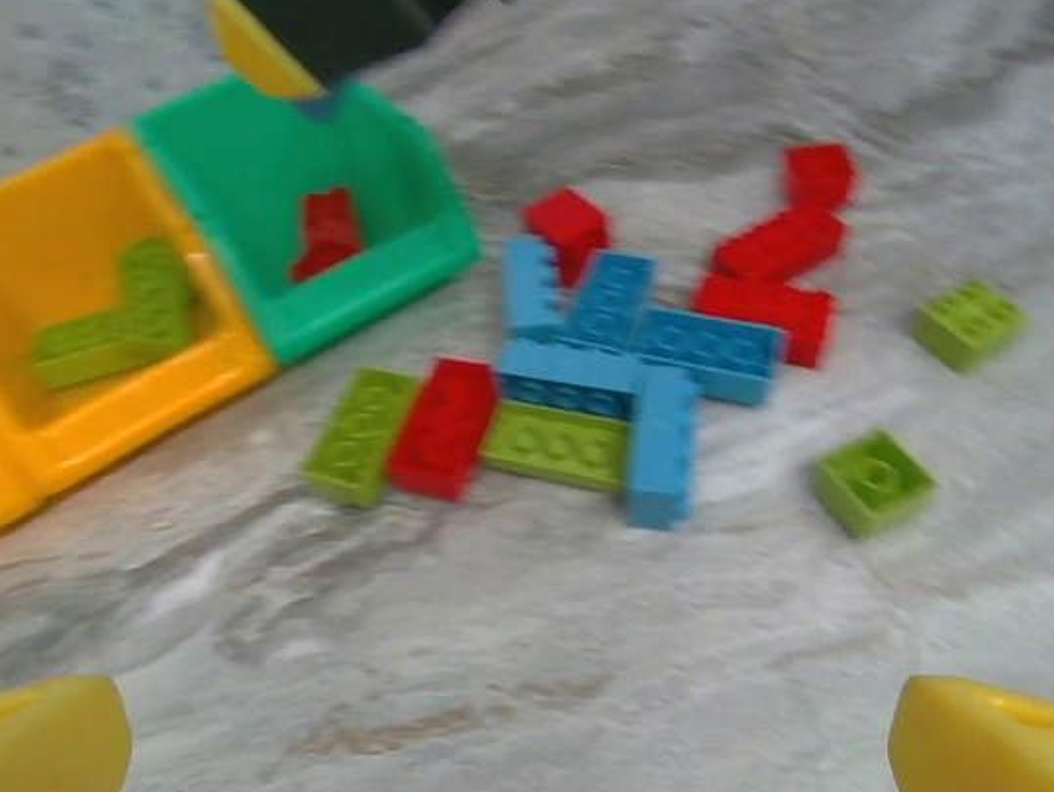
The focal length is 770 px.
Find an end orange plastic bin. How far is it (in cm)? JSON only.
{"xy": [18, 257], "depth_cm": 43.5}
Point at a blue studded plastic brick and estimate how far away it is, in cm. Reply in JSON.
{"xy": [731, 359], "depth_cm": 34.2}
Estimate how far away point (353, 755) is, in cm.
28.6
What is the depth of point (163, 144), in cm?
43.8
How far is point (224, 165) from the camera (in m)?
0.463
